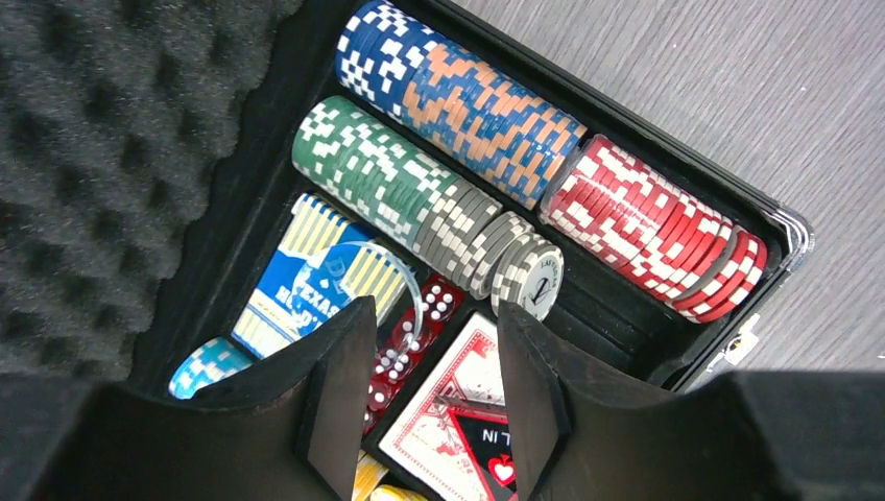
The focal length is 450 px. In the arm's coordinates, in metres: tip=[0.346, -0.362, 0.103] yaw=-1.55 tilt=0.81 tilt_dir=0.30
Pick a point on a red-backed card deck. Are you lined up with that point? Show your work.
Red-backed card deck: at (447, 438)
Spot straight below the gripper: (460, 286)
Error right in the picture ≈ -0.011 m
Error up in the picture ≈ -0.079 m
Picture right, in the arm's axes = (cos(yaw), sin(yaw)) = (cos(-1.55), sin(-1.55)) = (0.021, -1.000)
Picture up, in the arm's axes = (-sin(yaw), cos(yaw)) = (1.000, 0.021)
Move = error right × picture right + error up × picture up = -0.011 × (0.021, -1.000) + (-0.079) × (1.000, 0.021) = (-0.079, 0.009) m
Target = tip + move = (0.346, -0.362) + (-0.079, 0.009) = (0.267, -0.353) m
Distance to move = √((-0.079)² + 0.009²) = 0.080 m
Lined up (within 0.02 m)? 0.080 ≥ 0.02, so no
